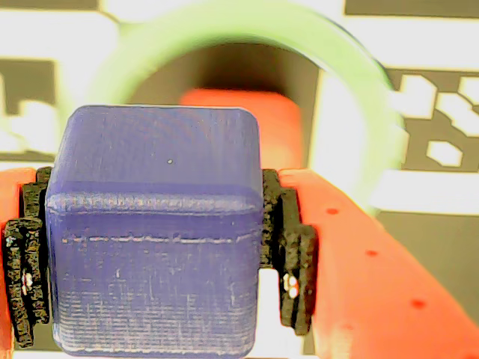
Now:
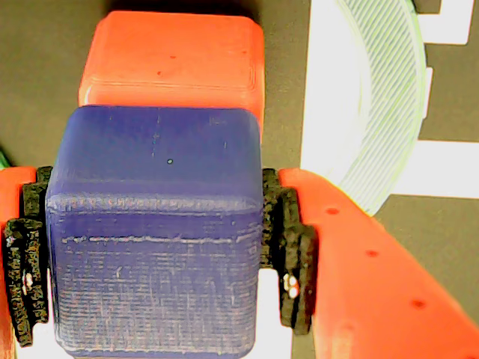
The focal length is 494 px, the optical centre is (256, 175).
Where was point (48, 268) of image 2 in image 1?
moved
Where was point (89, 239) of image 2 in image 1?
moved
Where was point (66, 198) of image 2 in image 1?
moved
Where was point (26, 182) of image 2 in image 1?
on the gripper
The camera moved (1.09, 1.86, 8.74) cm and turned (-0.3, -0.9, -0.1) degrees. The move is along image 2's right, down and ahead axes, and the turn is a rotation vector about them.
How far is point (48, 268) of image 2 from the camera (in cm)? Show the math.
Match in image 1: it moved, so can't triangulate
Estimated depth ≈ 10.4 cm
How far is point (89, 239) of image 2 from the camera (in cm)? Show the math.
Match in image 1: it moved, so can't triangulate
Estimated depth ≈ 10.1 cm
